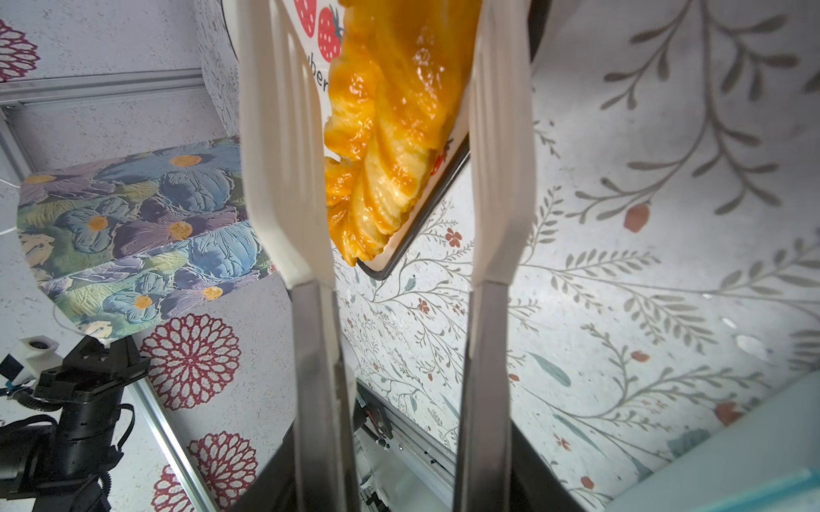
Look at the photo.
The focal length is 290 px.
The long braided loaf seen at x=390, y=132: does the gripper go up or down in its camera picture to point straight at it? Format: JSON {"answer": "up"}
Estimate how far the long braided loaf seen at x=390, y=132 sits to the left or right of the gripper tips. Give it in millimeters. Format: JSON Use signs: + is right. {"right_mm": -6}
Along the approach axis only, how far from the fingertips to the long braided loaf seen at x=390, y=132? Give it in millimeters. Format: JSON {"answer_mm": 87}
